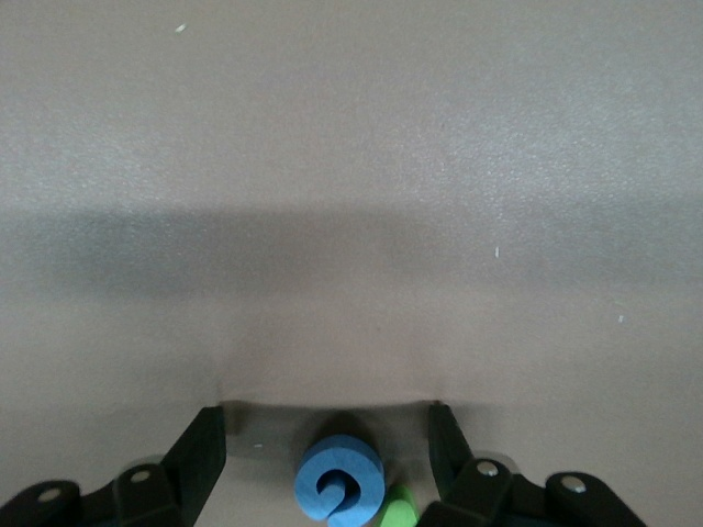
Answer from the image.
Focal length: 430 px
Query: Determine the distance from the green letter located at column 398, row 511 to the round blue capital located at column 341, row 481.
Result: 2.3cm
Query: Tell me if the surface at column 578, row 224 is nearer to the camera than 5.8cm.
A) Yes
B) No
Result: B
Query: Depth reading at the surface at column 360, row 473?
A) 3.8cm
B) 14.6cm
C) 5.9cm
D) 9.3cm
Result: B
Query: Quick one: depth of the round blue capital located at column 341, row 481?
A) 15.0cm
B) 24.6cm
Result: A
Query: Range to the green letter located at column 398, row 511?
A) 31.9cm
B) 14.9cm
C) 68.2cm
Result: B
Query: What is the depth value of the surface at column 254, row 346?
A) 14.9cm
B) 7.0cm
Result: A
